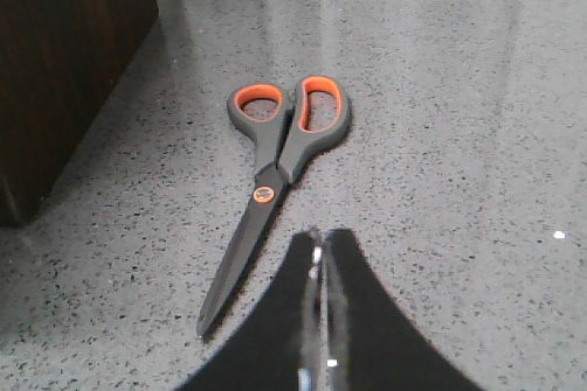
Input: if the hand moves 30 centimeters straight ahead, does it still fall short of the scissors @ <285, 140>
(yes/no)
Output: No.
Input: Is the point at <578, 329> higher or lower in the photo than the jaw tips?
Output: Lower.
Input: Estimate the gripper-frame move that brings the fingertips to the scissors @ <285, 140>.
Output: Left: 1.9 centimeters, down: 6.1 centimeters and forward: 21.3 centimeters.
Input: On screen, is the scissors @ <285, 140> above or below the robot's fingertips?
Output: Above.
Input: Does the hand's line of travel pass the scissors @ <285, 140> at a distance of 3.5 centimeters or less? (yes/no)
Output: No.
